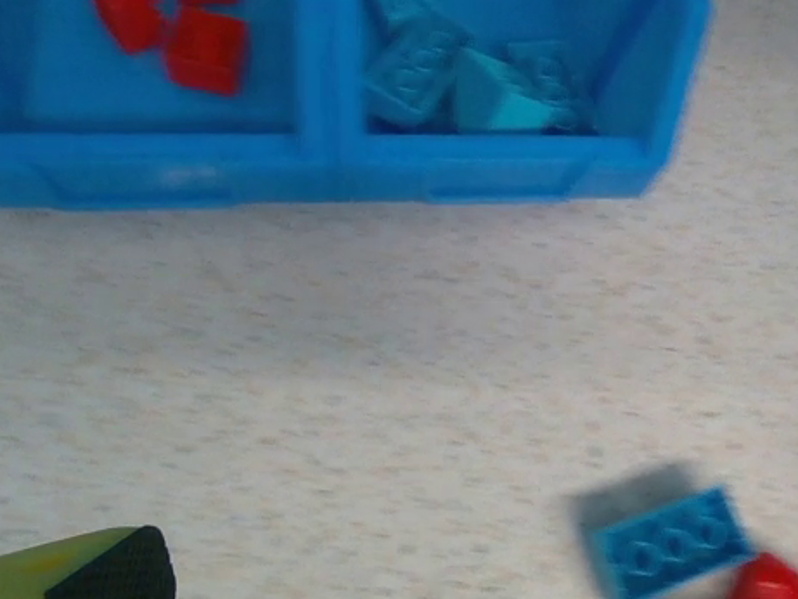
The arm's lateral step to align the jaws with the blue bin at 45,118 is 21 centimeters to the left.
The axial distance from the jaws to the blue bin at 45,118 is 25 centimeters.
